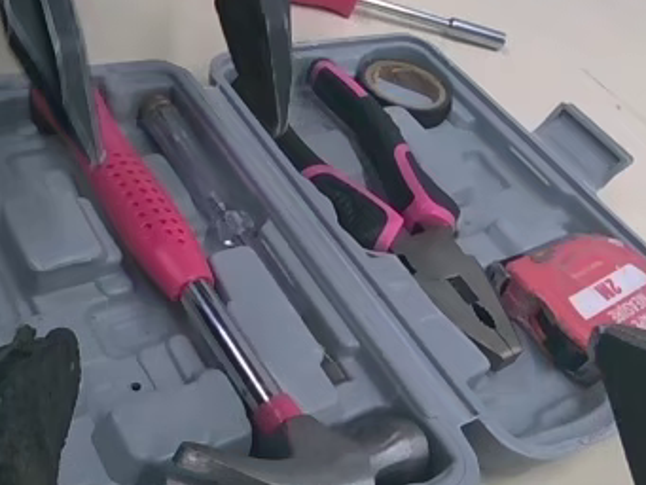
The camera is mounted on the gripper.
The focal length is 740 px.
Q: How long would a straight line from the pink-handled hammer at (156, 224) to the point at (624, 160) be?
Options: 12.0 cm | 18.8 cm
A: 18.8 cm
Q: Quick one: depth of the tape roll at (408, 89)?
Options: 34.0 cm | 61.5 cm | 111.3 cm
A: 34.0 cm
Q: How much distance lies between the tape roll at (408, 89) and the point at (8, 463), point to point?
Options: 14.1 cm | 29.2 cm
A: 29.2 cm
Q: Please tell me the depth of the point at (393, 243) as seen from the camera.
Options: 12.1 cm | 26.0 cm | 56.0 cm
A: 26.0 cm
